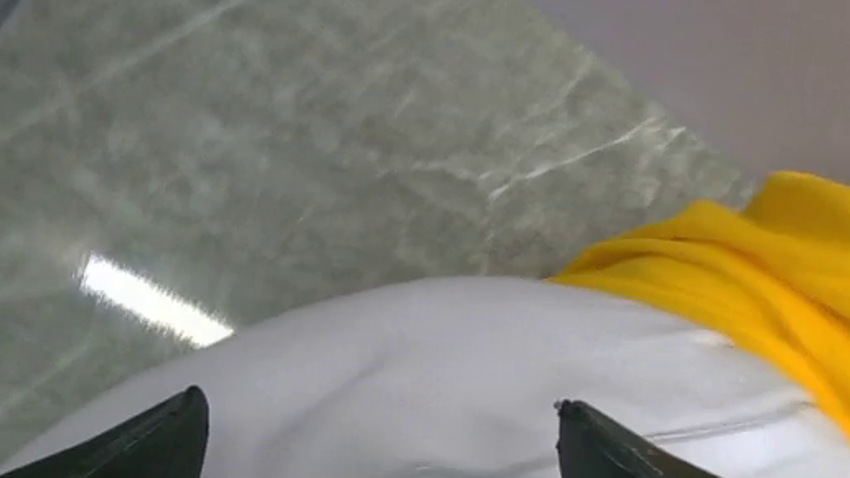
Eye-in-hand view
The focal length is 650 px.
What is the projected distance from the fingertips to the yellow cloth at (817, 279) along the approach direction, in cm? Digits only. 10.0
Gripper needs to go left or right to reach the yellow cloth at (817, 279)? right
